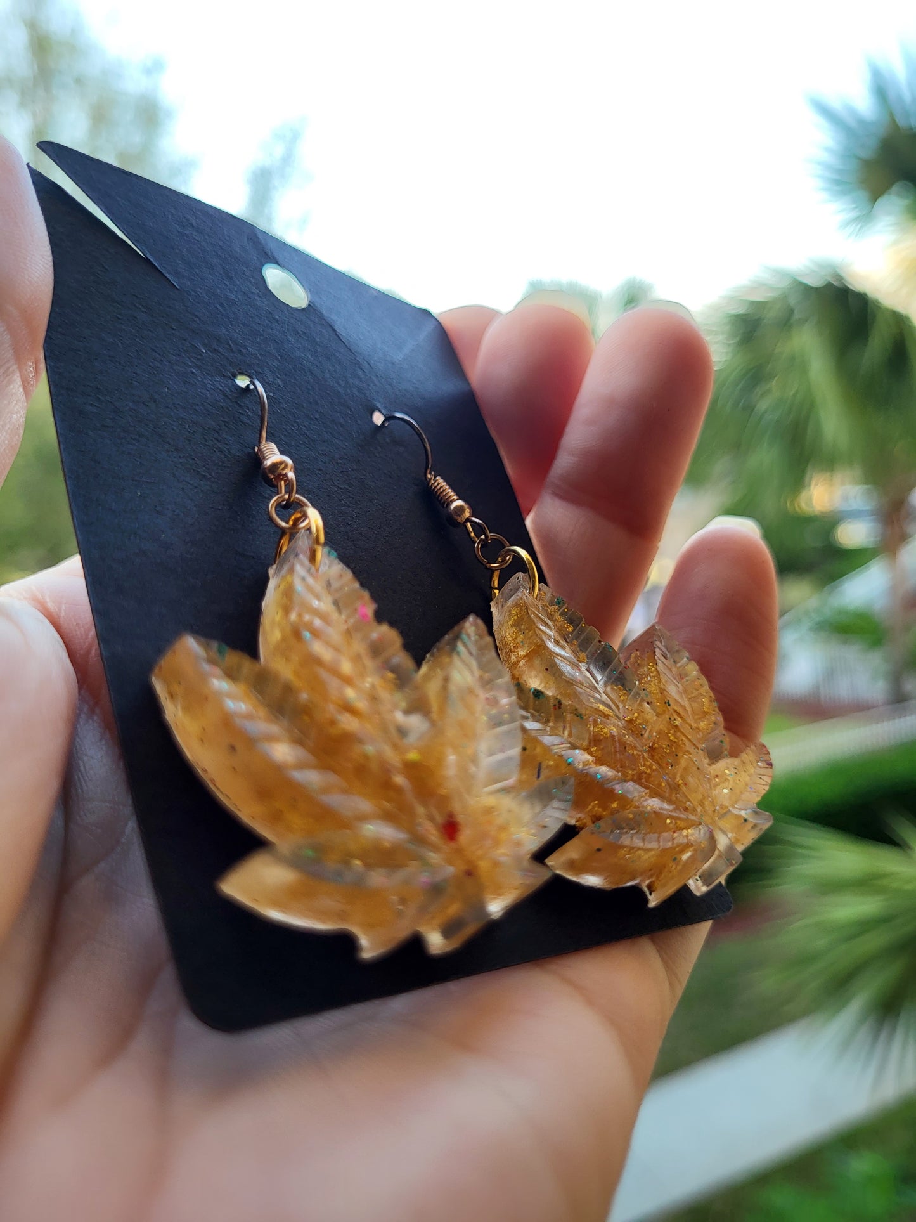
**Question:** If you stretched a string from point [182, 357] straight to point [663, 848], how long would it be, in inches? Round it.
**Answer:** 3 inches.

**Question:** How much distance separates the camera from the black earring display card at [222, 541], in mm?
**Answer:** 116 millimeters.

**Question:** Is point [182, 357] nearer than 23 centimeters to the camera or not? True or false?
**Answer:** True.

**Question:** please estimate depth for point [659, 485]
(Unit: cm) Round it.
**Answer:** 15 centimeters.

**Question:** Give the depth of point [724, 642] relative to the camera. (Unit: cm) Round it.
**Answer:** 15 centimeters.

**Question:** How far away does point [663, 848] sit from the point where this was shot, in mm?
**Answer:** 112 millimeters.

